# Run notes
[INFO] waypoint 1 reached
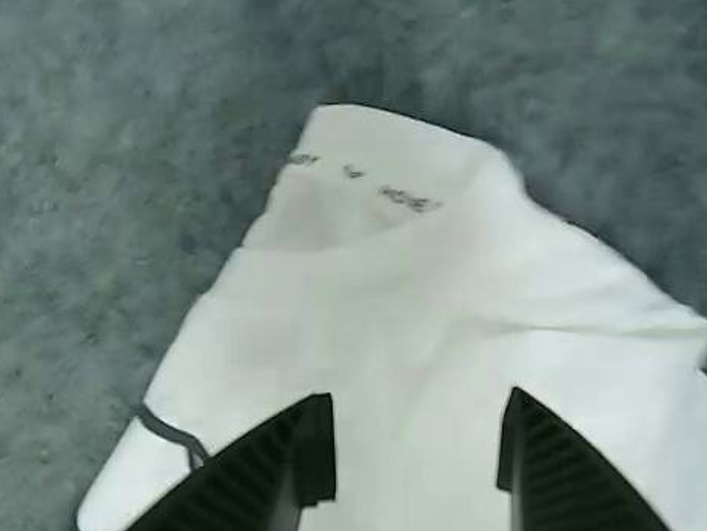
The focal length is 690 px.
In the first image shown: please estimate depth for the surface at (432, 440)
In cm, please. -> 20.2 centimetres.
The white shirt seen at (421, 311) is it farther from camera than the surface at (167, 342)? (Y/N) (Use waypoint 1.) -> N.
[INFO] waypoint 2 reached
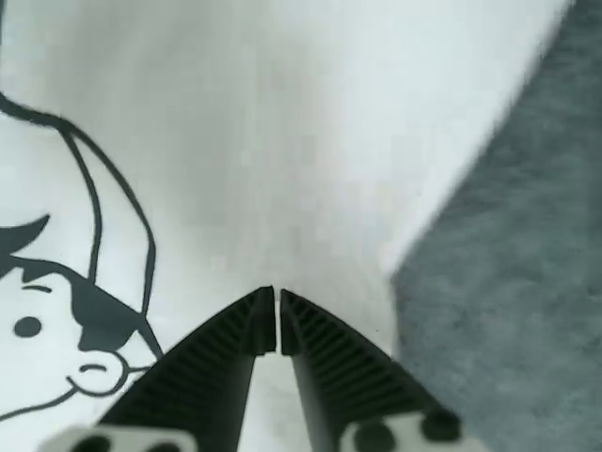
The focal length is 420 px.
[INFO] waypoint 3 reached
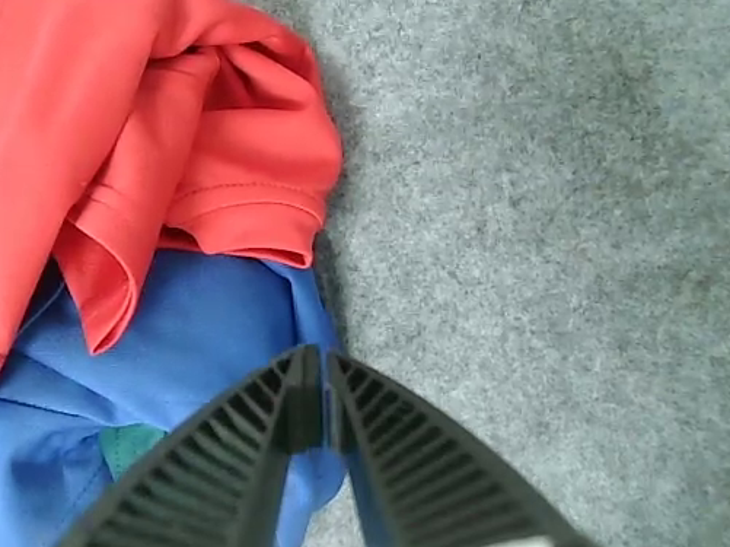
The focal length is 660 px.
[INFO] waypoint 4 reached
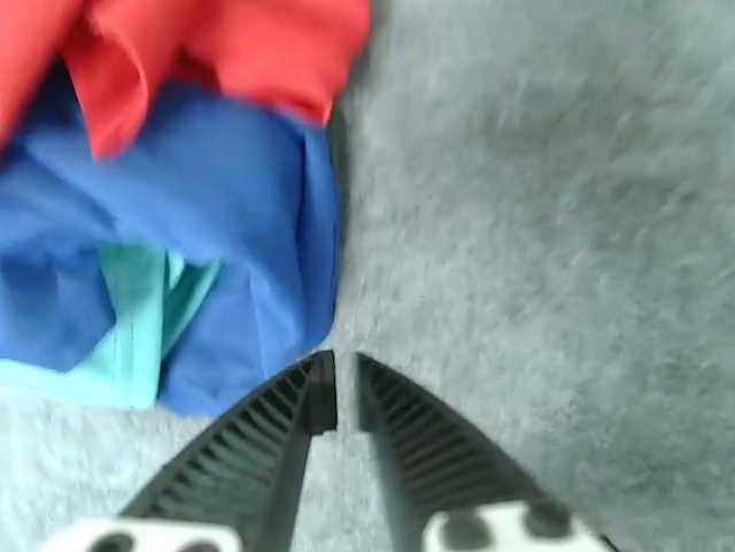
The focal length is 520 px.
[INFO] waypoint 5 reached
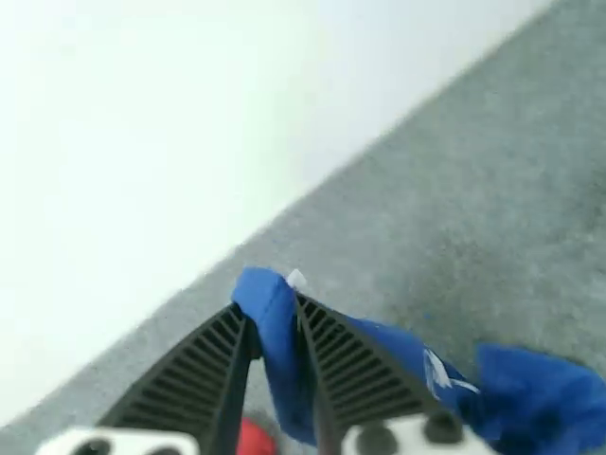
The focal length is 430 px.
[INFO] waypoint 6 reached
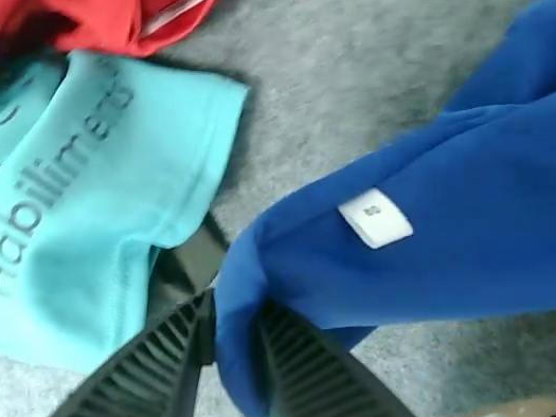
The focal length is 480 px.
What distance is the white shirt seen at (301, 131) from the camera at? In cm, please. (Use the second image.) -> 14.5 centimetres.
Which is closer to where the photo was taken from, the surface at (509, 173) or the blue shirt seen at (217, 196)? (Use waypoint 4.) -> The blue shirt seen at (217, 196).
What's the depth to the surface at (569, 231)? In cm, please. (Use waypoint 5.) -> 40.8 centimetres.
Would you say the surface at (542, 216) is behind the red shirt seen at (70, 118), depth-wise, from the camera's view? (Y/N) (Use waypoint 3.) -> Y.
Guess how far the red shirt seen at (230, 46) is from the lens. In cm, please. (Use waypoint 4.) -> 17.8 centimetres.
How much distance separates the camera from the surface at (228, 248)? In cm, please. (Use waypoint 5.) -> 58.1 centimetres.
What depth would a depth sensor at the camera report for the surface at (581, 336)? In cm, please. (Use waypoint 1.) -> 18.8 centimetres.
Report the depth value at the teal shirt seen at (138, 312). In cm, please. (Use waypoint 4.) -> 19.9 centimetres.
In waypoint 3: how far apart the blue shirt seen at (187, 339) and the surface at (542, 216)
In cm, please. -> 15.1 centimetres.
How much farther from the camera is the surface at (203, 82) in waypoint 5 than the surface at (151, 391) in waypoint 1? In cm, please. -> 24.0 centimetres.
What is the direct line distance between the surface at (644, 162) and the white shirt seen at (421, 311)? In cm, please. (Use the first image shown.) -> 8.2 centimetres.
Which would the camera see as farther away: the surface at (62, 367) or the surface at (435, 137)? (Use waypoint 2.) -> The surface at (62, 367).
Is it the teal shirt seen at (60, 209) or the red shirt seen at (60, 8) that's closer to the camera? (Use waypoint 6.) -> The teal shirt.
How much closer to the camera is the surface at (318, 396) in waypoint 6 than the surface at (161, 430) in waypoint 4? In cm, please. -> 17.5 centimetres.
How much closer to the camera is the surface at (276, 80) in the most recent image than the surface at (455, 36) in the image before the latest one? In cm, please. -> 30.3 centimetres.
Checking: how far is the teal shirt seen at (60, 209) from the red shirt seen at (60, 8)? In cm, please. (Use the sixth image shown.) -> 10.4 centimetres.
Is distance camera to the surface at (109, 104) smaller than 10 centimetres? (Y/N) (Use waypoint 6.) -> N.
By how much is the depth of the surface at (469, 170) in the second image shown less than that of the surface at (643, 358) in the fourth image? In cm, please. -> 8.7 centimetres.
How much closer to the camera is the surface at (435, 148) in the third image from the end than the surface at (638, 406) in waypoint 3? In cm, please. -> 3.5 centimetres.
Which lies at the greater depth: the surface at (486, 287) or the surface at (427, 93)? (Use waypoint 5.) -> The surface at (427, 93).
